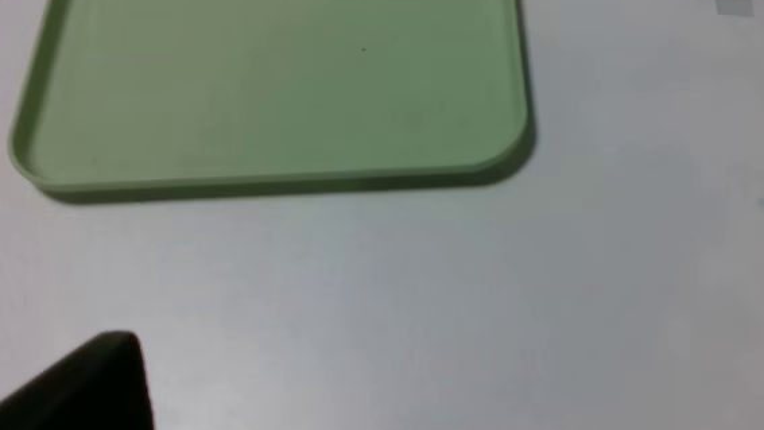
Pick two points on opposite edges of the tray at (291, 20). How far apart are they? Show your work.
Actual size ≈ 27.6 cm
Edges: (43, 24), (517, 18)
Size in pixels = sqrt((517 - 43)^2 + (24 - 18)^2) = 474 px
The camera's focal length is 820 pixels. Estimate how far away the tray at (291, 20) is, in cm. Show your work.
Distance = focal length * actual size / size in pixels = 820 * 27.6 / 474 = 47.7 cm
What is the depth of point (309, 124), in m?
0.438
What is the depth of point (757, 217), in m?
0.395
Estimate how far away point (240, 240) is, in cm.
40.8
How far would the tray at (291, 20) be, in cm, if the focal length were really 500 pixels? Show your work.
Distance = focal length * actual size / size in pixels = 500 * 27.6 / 474 = 29.1 cm
